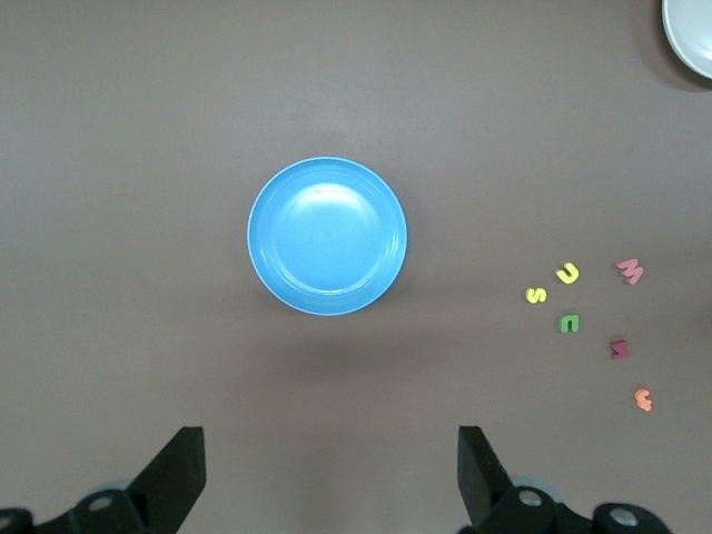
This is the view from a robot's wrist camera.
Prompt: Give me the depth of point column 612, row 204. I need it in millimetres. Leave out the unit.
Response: 559

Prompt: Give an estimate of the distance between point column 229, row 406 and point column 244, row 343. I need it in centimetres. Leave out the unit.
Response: 9.6

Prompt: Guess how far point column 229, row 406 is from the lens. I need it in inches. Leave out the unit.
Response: 23.6

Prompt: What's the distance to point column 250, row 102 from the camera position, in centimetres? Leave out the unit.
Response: 53.3

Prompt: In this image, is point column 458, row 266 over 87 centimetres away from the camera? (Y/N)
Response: N.

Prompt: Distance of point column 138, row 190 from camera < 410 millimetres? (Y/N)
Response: N.

